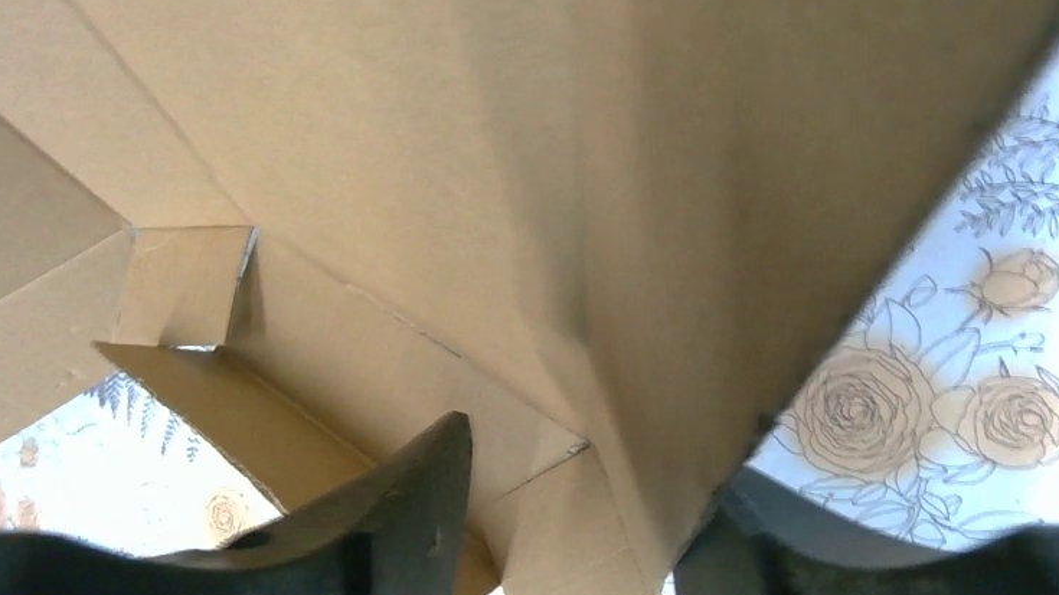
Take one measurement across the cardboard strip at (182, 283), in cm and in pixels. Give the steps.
Real size ≈ 5.3 cm
Edges: (169, 345), (195, 228)
Apparent size = √((195 − 169)² + (345 − 228)²) = 120 px
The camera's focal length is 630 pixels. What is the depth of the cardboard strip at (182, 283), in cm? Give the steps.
Distance from the camera = focal length × real size ÷ apparent size = 630 × 5.3 ÷ 120 = 27.8 cm
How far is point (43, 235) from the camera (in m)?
0.263
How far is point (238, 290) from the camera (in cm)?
27.2
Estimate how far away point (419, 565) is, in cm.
9.6
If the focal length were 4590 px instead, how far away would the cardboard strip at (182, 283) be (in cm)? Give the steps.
Distance from the camera = focal length × real size ÷ apparent size = 4590 × 5.3 ÷ 120 = 202.7 cm
